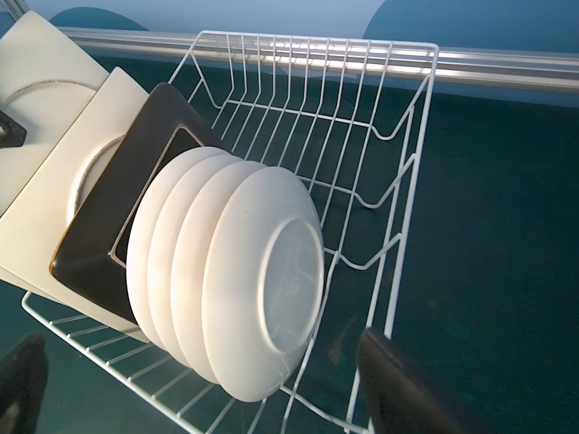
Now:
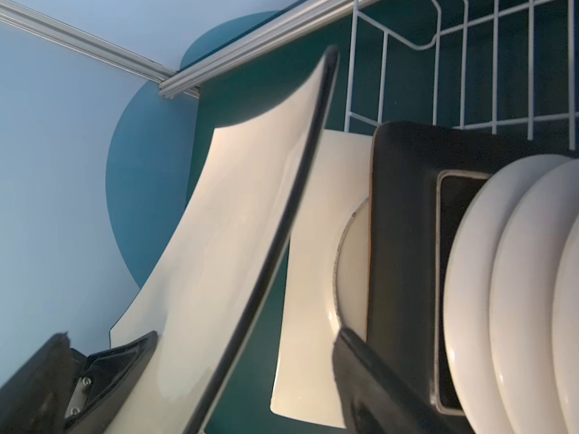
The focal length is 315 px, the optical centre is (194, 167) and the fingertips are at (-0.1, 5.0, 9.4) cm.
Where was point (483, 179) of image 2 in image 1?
[199, 144]
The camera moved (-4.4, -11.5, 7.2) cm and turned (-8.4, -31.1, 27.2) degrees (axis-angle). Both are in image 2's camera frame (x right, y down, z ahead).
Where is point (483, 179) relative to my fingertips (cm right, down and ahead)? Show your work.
Same point in image 1: (199, 144)
Lens distortion: small
With the camera's turn undone = (199, 144) rotated by (8.4, 31.1, -27.2) degrees = (359, 44)
Parallax in y = 44 − 179 = -135 px
Pixels from centre = 44 − 167 = -123 px
Depth = (focal length × move down − pixels from centre × move ahead) / parallax = (315 × (-11.5) − (-123) × 7.2) / (-135) = (-3622.5 − (-885.6)) / (-135) = -2736.9 / (-135) = 20.3 cm
Right of the camera = (x − centre x) × depth / focal length = (483 − 194) × 20.3 / 315 = 18.6 cm
Down from the camera = (y − centre y) × depth / focal length = (179 − 167) × 20.3 / 315 = 0.8 cm
Offset = (right, down, depth) − fingertips = (18.6, 0.8, 20.3) − (-0.1, 5.0, 9.4) = (18.7, -4.2, 10.9) cm
Between the fingers? no
